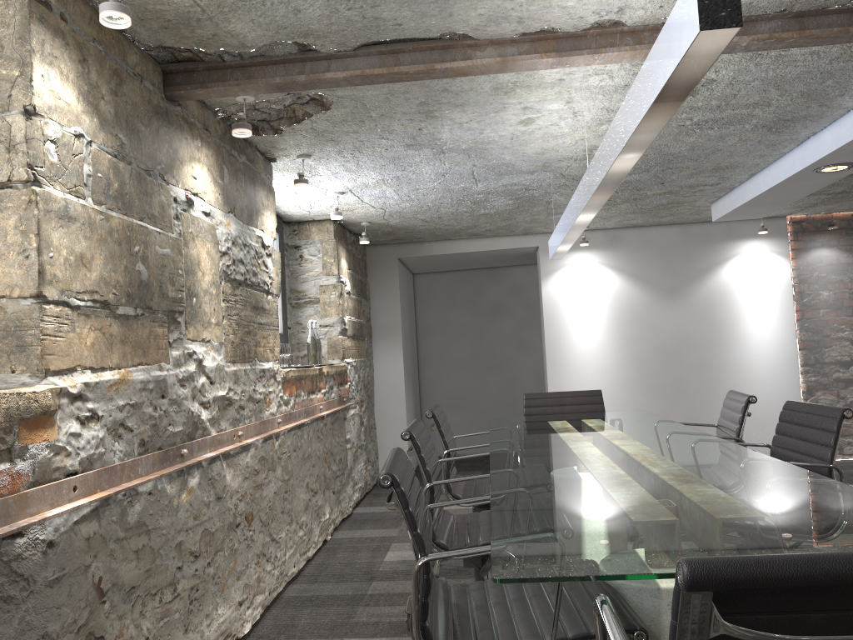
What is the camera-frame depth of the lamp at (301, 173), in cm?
376.3
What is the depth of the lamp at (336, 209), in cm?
463.0
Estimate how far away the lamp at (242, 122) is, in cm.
285.8
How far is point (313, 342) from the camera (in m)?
4.760
